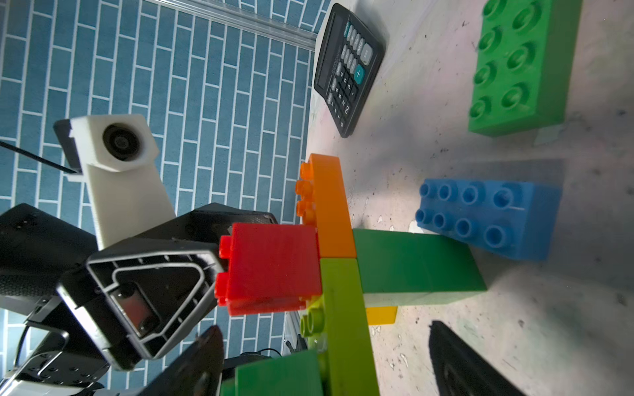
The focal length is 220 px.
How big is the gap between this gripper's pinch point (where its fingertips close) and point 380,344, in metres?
0.150

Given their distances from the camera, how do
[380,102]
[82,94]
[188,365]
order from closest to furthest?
[188,365], [380,102], [82,94]

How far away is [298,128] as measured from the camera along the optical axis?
724mm

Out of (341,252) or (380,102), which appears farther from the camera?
(380,102)

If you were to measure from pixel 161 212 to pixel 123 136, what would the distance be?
5.3cm

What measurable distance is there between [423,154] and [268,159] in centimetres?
58.2

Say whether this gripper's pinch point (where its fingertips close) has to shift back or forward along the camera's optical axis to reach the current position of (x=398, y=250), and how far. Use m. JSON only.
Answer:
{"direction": "forward", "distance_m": 0.025}

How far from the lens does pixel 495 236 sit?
0.103 metres

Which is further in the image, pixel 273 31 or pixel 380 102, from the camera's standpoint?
pixel 273 31

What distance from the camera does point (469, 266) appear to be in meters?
0.127

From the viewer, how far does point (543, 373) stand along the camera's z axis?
0.316ft

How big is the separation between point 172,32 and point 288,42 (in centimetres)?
31.4

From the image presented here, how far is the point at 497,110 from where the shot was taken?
0.355ft

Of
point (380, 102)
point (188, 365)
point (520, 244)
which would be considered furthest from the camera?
point (380, 102)

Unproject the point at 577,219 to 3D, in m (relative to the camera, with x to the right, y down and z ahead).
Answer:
(0.105, 0.005, 0.091)

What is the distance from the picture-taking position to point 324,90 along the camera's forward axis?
0.391 m

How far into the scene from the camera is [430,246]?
12.8 centimetres

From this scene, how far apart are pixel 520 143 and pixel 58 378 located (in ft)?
1.316

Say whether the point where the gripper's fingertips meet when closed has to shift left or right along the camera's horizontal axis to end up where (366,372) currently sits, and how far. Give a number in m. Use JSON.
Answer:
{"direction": "right", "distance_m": 0.017}

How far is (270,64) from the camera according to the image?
687mm

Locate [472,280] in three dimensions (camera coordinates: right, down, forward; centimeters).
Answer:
(8.3, 3.9, 12.3)

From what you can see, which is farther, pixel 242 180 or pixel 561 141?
pixel 242 180

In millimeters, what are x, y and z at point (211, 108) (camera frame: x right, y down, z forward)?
(-314, -261, 644)

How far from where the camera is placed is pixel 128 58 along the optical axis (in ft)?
1.878

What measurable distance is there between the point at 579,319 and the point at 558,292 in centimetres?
1.0

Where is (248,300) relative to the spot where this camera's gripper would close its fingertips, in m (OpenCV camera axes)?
(-0.030, -0.015, -0.005)
